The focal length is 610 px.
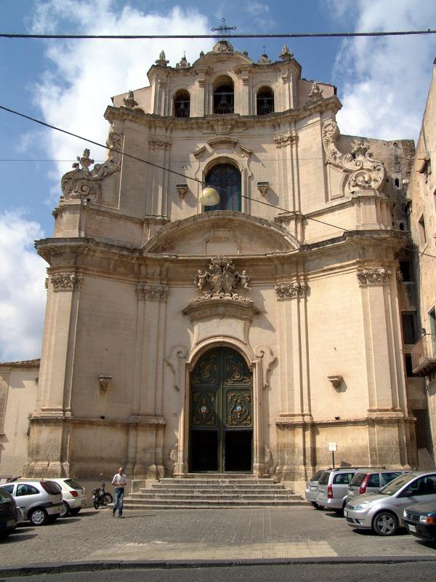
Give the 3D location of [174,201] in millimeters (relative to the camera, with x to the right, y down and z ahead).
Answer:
(-1821, -3718, 25156)

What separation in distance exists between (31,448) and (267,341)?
922cm

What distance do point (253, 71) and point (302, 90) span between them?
7.66 ft

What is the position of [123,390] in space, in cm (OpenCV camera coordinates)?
(-347, 365, 2238)

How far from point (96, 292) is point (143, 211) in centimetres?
418

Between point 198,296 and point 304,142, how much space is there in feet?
25.5

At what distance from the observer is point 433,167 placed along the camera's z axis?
66.5 ft

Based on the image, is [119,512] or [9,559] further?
[119,512]

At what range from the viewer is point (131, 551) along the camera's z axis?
11242 millimetres

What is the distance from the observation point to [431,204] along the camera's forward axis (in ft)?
67.6

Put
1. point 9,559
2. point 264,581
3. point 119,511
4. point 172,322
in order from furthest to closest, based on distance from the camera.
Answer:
point 172,322 → point 119,511 → point 9,559 → point 264,581

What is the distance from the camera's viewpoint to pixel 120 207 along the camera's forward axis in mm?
24297

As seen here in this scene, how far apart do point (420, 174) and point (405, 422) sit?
29.6 ft

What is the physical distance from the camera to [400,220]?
25766mm

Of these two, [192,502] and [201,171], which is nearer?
[192,502]

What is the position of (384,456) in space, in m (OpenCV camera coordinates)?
(5.33, 5.29, 19.42)

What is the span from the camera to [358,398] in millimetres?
20656

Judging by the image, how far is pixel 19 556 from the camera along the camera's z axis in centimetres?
1106

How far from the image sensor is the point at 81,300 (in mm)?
22406

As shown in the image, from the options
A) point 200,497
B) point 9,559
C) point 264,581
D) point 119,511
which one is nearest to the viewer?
point 264,581

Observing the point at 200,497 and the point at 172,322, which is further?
the point at 172,322

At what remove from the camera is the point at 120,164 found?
81.5 feet

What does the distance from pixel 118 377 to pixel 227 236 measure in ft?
22.9
